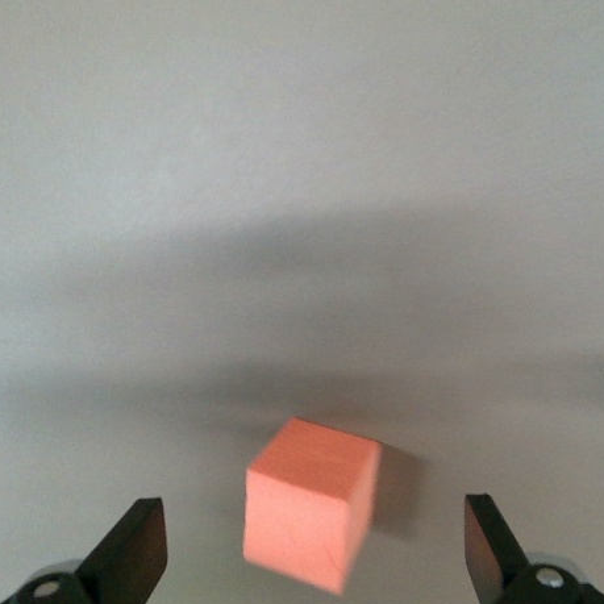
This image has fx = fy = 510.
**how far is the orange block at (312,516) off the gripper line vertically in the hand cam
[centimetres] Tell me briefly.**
5.1 centimetres down in the tool frame.

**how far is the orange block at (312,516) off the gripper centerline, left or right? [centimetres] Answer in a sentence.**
It comes to 0.7 centimetres left.

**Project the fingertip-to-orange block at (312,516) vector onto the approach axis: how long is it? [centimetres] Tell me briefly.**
8.8 centimetres ahead.

